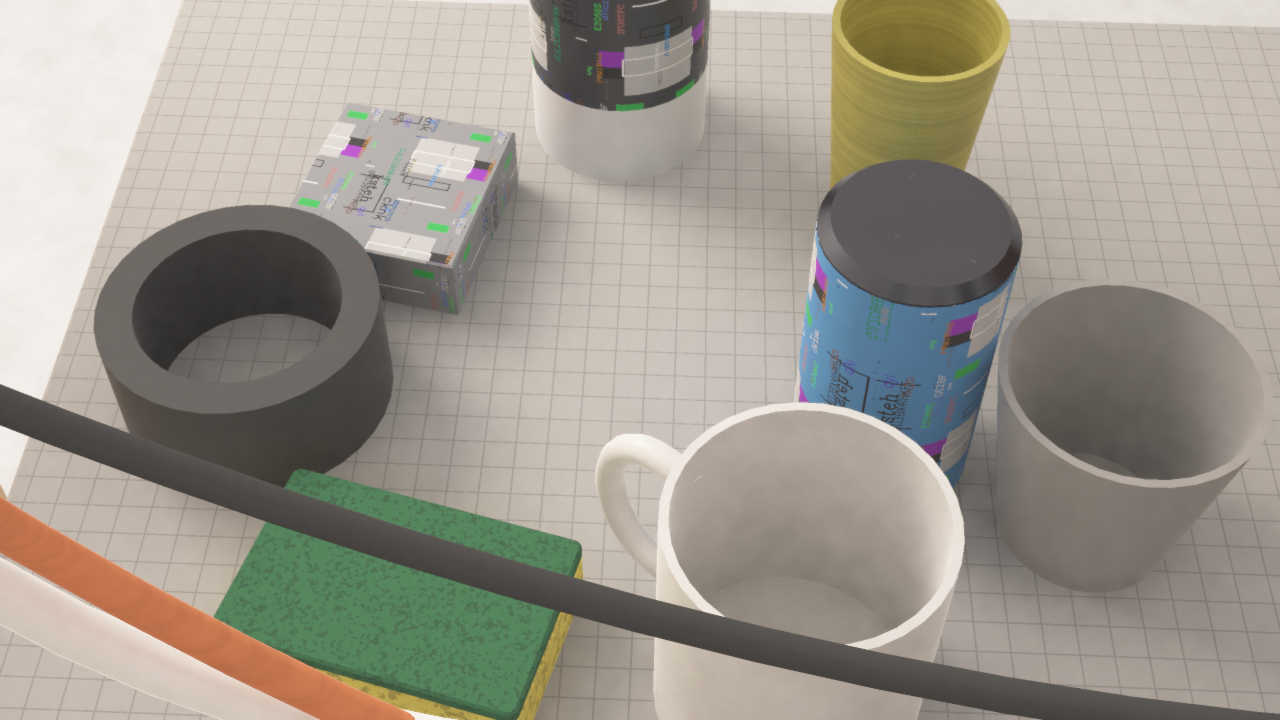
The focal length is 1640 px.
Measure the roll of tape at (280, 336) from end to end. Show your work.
Real size ≈ 10.0 cm
Edge pixels: (114, 394), (381, 301)
Apparent size = √((381 - 114)² + (394 - 301)²) = 283 px
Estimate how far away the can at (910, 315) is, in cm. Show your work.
Real size ≈ 6.4 cm
Edge pixels: (808, 288), (997, 339)
Apparent size = √((997 - 808)² + (339 - 288)²) = 196 px
Distance = focal length · real size / apparent size = 1640 · 6.4 / 196 = 53.6 cm
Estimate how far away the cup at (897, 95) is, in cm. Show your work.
Real size ≈ 5.9 cm
Edge pixels: (831, 95), (990, 95)
Apparent size = 990 - 831 = 159 px
Distance = focal length · real size / apparent size = 1640 · 5.9 / 159 = 60.9 cm
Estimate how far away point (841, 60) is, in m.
0.605
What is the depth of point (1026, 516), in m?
0.560
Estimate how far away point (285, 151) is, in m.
0.723
